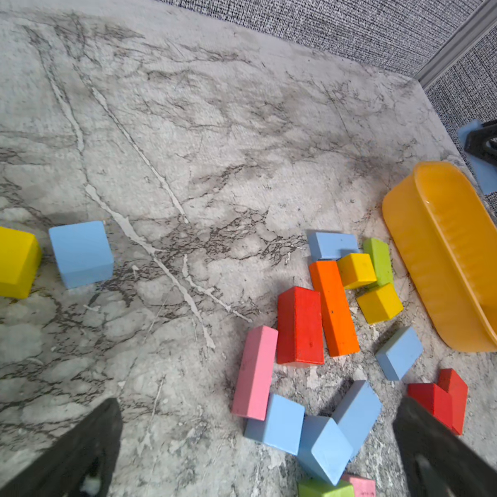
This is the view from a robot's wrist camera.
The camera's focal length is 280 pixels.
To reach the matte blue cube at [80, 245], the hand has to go left.
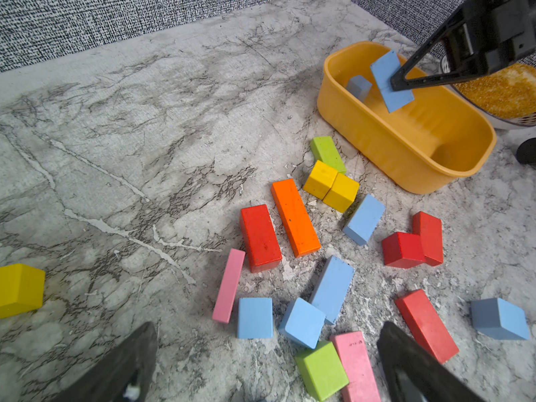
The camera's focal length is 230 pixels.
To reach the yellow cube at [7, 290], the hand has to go left.
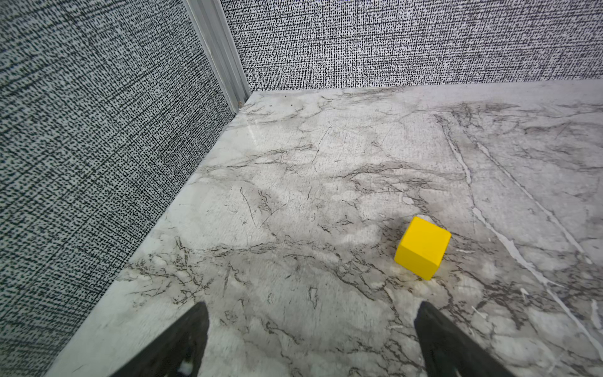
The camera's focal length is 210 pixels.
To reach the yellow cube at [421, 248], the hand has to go right.
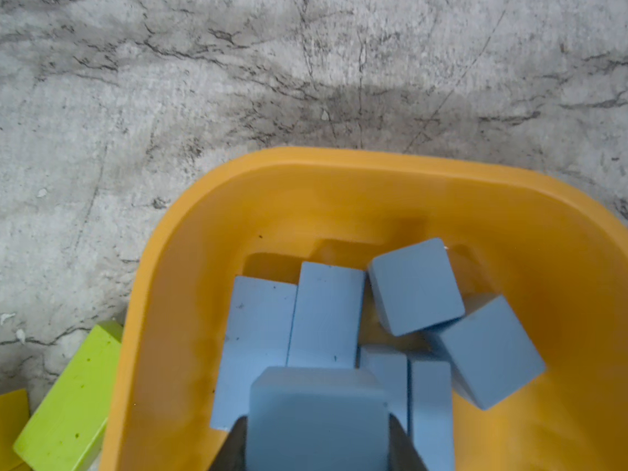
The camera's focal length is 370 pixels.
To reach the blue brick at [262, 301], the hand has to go left.
